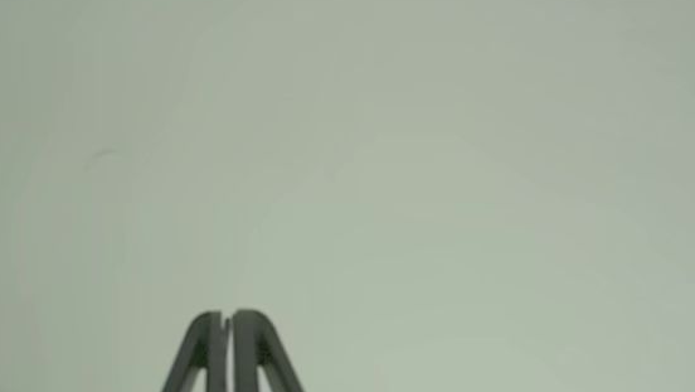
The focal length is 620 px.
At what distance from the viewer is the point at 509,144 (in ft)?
2.07

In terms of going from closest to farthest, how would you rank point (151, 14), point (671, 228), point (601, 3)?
1. point (151, 14)
2. point (601, 3)
3. point (671, 228)

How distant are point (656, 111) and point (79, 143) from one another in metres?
0.53

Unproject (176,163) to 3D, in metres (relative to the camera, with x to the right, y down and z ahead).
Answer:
(-0.163, -0.033, 0.581)

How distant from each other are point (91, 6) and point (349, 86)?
0.24m

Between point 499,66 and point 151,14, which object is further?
point 499,66

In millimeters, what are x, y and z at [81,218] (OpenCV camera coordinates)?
(-265, 20, 583)

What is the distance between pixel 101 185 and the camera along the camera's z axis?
0.58 meters

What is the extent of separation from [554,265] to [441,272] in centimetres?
11.5

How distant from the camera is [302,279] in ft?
2.13

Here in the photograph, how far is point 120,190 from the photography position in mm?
581

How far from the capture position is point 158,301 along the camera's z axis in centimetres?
63.2

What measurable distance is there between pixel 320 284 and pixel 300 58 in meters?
0.23

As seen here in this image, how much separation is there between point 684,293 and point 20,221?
2.278 ft

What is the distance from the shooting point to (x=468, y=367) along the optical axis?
722mm

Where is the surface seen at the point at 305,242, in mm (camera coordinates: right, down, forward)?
(-43, 48, 634)

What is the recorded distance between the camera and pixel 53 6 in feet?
1.68

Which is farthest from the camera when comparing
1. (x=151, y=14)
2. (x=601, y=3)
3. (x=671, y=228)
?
(x=671, y=228)

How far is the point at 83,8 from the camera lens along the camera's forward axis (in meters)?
0.52

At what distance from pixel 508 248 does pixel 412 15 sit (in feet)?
0.84

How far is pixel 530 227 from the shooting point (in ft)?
2.18

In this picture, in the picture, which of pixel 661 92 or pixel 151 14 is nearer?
pixel 151 14

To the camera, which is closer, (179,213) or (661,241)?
(179,213)
